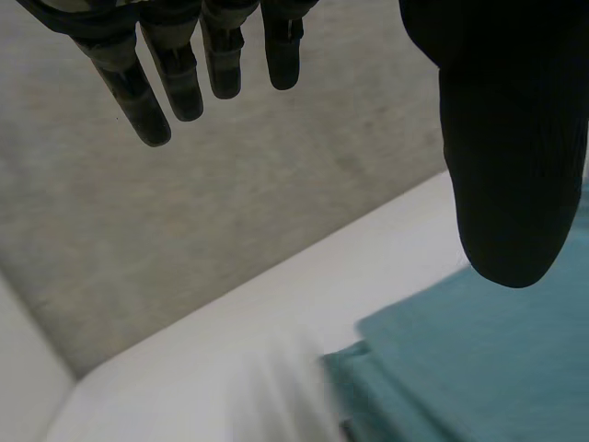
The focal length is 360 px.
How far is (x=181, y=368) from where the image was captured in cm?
45.0

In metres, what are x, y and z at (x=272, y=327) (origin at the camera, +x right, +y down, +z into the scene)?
(-0.028, 0.127, 0.444)

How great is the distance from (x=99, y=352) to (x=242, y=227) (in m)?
0.320

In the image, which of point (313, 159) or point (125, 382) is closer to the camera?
point (125, 382)

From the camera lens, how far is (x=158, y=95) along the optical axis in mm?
589

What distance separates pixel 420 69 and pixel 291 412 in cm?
66.7

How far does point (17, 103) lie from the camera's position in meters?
0.543

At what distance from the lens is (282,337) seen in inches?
16.18

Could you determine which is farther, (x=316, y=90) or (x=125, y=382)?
(x=316, y=90)

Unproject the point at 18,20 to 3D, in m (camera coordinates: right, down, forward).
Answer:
(-0.409, -0.301, 0.532)

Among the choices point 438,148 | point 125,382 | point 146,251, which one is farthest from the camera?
point 438,148

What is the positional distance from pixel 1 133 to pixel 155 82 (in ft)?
0.791

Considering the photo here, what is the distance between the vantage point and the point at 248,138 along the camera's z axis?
637 mm

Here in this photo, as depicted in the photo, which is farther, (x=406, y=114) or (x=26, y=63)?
(x=406, y=114)

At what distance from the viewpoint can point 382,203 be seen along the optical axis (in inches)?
28.18

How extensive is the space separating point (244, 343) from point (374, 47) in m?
0.575

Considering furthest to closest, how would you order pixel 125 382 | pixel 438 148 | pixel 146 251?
pixel 438 148 → pixel 146 251 → pixel 125 382

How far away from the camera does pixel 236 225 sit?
646 millimetres

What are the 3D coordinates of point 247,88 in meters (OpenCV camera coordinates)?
(-0.084, -0.235, 0.627)

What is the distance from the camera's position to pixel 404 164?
72.0 cm

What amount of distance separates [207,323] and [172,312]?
111 mm

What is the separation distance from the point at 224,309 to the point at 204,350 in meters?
0.116

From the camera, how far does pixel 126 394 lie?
17.89 inches
